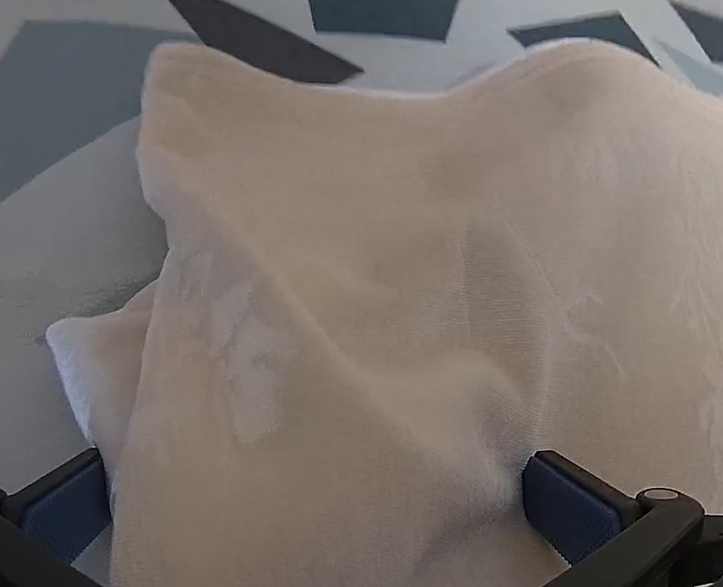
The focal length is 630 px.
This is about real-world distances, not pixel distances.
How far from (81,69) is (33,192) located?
6.9cm

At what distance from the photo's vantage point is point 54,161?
0.207 metres

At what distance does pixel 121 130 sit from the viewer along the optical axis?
0.219 meters

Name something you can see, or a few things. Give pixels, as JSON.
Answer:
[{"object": "cream fleece garment", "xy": [485, 271]}]

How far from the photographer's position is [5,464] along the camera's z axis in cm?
14.9

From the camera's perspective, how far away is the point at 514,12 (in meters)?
0.319

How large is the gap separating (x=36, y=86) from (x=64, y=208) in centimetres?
7.2

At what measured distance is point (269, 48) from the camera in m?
0.260

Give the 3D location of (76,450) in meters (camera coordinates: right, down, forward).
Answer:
(-0.076, 0.042, 0.155)

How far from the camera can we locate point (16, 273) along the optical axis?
181 millimetres

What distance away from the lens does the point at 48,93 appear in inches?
8.90

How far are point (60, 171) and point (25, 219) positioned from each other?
2.3 cm

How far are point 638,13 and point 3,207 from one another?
14.90 inches

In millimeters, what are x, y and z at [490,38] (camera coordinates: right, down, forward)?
(66, -127, 296)

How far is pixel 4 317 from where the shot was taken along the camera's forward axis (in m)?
0.172
